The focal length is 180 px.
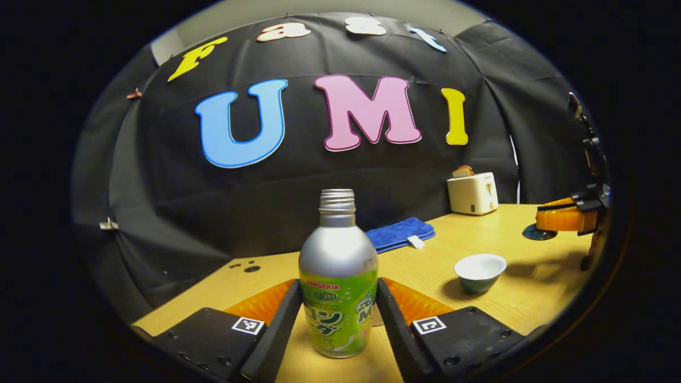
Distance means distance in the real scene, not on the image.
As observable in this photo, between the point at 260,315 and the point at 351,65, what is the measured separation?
2.359 ft

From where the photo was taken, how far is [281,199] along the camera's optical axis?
48.5cm

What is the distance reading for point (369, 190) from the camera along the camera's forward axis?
1.832 ft

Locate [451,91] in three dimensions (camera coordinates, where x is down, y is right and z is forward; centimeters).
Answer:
(-54.1, 52.2, 60.8)

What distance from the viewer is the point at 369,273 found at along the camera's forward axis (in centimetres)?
10.8

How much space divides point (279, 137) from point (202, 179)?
0.276 m

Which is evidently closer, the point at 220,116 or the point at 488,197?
the point at 220,116

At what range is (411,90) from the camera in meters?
0.566

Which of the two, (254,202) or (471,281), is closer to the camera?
(471,281)

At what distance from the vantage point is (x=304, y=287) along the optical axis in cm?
11.1

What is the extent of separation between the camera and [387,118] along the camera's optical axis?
0.530 meters

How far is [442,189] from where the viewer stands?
0.639 meters

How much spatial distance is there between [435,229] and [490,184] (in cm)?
33.2

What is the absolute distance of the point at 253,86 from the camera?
0.425 meters

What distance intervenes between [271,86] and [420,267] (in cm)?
67.0

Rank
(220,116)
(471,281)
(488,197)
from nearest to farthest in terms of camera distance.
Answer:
(471,281) < (220,116) < (488,197)

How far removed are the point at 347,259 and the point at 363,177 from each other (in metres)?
0.455

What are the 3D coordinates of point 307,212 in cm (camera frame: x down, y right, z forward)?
(6.8, -9.5, 50.6)

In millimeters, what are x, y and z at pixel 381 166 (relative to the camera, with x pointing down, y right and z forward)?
(-90, 128, 556)

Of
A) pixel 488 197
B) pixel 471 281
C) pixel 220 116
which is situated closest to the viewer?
pixel 471 281

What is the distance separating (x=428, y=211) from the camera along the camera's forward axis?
636 millimetres

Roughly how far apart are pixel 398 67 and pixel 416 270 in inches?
30.97
